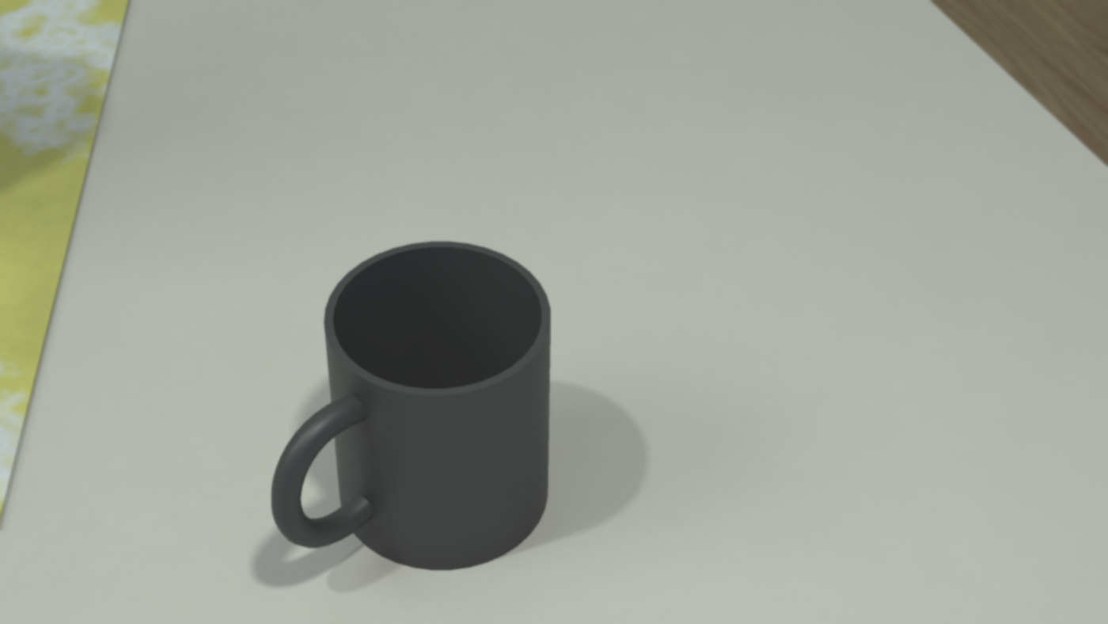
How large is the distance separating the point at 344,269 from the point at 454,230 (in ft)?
0.17

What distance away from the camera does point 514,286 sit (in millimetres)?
674

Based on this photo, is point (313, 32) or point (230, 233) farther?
point (313, 32)

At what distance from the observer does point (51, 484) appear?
2.326 ft

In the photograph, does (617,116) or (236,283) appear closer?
(236,283)

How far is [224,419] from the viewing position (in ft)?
2.41

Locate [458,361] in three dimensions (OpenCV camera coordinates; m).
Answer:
(-0.034, 0.018, 0.713)

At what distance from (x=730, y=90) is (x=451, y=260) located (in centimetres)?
25.1

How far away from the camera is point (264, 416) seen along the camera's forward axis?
0.73 metres

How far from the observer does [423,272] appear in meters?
0.68

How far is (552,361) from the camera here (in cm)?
75.9

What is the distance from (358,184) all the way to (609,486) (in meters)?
0.20

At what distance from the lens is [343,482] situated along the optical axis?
0.68 meters

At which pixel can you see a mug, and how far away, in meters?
(430, 444), 0.639 meters

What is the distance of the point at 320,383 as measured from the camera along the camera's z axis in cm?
74.8

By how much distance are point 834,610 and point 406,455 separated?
15.6 centimetres

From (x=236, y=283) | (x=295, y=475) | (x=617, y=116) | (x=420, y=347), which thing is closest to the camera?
(x=295, y=475)

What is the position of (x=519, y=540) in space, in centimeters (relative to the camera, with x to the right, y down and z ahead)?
(-1.2, 8.0, 68.9)
